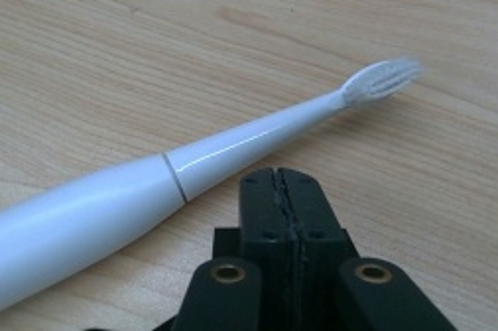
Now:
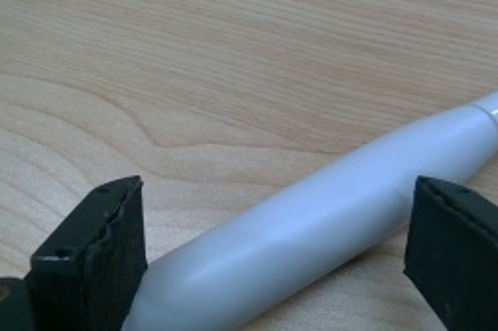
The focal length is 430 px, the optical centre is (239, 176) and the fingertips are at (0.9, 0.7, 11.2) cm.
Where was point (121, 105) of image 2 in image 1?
out of view
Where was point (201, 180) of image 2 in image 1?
out of view
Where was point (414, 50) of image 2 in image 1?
[173, 91]
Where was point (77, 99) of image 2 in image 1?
out of view
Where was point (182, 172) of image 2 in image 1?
out of view
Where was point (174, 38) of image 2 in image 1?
out of view
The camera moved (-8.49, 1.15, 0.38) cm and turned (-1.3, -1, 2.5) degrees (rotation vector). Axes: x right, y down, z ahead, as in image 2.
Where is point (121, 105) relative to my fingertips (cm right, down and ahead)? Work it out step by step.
In image 1: out of view, so can't triangulate
Depth ≈ 15.5 cm
Right of the camera = (x - centre x) × depth / focal length = (121 - 239) × 15.5 / 430 = -4.3 cm
Down from the camera = (y - centre y) × depth / focal length = (105 - 176) × 15.5 / 430 = -2.6 cm
From the fingertips = (right, down, depth) - fingertips = (-4.3, -2.6, 15.5) - (0.9, 0.7, 11.2) = (-5.2, -3.3, 4.3) cm
Is that point where the fingertips would close? no
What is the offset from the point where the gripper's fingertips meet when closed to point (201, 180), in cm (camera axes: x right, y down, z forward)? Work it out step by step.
In image 1: out of view, so can't triangulate
Depth ≈ 13.8 cm
Right of the camera = (x - centre x) × depth / focal length = (201 - 239) × 13.8 / 430 = -1.2 cm
Down from the camera = (y - centre y) × depth / focal length = (180 - 176) × 13.8 / 430 = 0.1 cm
From the fingertips = (right, down, depth) - fingertips = (-1.2, 0.1, 13.8) - (0.9, 0.7, 11.2) = (-2.1, -0.6, 2.6) cm
Is that point where the fingertips would close? no
